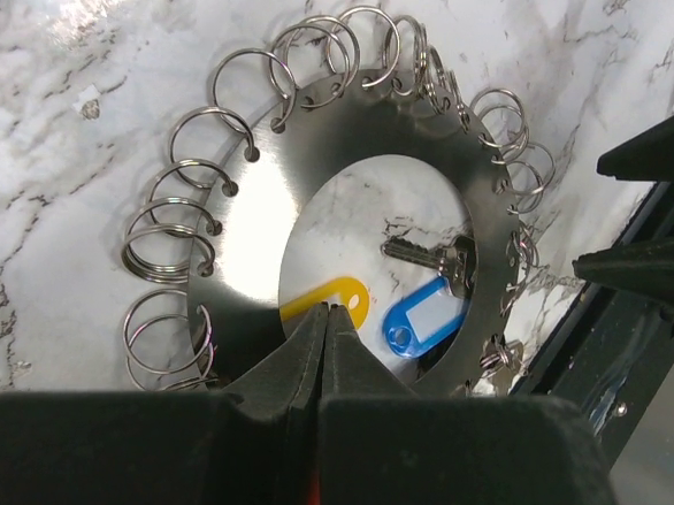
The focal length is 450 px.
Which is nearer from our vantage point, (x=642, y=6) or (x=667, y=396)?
(x=642, y=6)

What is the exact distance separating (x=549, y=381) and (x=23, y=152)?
0.27m

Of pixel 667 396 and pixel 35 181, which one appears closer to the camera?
pixel 35 181

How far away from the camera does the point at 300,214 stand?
14.3 cm

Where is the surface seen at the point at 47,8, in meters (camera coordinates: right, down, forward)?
(-0.063, -0.053, 0.100)

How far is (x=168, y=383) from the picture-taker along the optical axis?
5.20 inches

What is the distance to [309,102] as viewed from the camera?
13.7cm

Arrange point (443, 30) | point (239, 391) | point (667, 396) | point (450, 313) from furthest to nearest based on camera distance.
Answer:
point (667, 396) > point (450, 313) > point (443, 30) > point (239, 391)

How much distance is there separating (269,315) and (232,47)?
78 millimetres

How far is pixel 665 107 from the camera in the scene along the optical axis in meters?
0.25

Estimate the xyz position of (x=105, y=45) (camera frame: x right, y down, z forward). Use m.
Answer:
(-0.054, -0.049, 0.107)

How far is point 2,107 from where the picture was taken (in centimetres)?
9.9

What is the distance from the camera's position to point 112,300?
0.392ft

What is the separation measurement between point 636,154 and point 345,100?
118mm

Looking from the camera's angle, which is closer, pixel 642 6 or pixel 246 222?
pixel 246 222

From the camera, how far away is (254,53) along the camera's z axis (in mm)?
125

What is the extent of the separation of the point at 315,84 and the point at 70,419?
4.79 inches

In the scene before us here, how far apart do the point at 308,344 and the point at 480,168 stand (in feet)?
0.37

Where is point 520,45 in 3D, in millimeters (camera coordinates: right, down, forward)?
(74, -83, 179)

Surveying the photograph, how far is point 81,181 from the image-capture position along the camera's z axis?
11.0cm

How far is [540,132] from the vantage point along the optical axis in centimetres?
19.7

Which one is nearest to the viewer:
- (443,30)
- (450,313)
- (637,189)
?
(443,30)

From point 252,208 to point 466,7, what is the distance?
0.352ft
